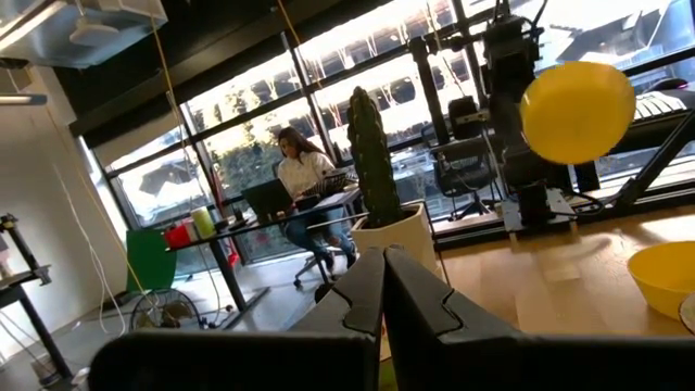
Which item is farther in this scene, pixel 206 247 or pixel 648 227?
pixel 206 247

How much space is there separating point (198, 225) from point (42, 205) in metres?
2.60

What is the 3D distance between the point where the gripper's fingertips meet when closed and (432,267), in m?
0.47

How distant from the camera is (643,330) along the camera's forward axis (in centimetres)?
37.2

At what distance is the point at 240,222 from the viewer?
2.45 metres

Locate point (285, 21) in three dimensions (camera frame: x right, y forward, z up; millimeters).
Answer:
(-579, 3076, 1564)

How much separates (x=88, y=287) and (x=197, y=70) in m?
2.67

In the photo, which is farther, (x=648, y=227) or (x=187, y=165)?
(x=187, y=165)

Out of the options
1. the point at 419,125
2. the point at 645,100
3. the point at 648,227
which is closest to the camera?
the point at 648,227

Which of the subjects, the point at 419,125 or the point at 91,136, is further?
the point at 91,136

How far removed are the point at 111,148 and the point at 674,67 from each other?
5.48 metres

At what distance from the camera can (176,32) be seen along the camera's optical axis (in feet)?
11.11

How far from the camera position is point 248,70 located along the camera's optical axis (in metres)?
3.45

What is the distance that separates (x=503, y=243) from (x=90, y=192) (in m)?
4.72

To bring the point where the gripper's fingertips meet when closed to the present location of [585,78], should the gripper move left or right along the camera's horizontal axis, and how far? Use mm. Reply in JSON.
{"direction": "right", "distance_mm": 284}

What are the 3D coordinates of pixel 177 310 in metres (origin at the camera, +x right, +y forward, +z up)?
(-1.180, 2.378, -0.757)

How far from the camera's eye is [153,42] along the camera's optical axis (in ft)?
11.32

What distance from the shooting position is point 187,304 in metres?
2.38

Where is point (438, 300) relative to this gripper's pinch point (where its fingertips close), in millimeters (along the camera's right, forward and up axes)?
(7, -41, -1)

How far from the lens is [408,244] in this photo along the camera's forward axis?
1.828ft

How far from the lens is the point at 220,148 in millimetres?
3822

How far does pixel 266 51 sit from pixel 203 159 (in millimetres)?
1379

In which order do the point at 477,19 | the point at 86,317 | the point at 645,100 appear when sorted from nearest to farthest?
the point at 645,100 → the point at 477,19 → the point at 86,317

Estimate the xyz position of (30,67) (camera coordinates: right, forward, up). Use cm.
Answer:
(-334.0, 363.6, 136.8)

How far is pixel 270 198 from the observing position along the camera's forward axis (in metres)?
2.39

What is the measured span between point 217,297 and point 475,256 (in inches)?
112.57

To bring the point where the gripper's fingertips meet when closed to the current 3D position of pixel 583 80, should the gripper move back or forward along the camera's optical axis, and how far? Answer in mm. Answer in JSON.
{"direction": "forward", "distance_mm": 327}
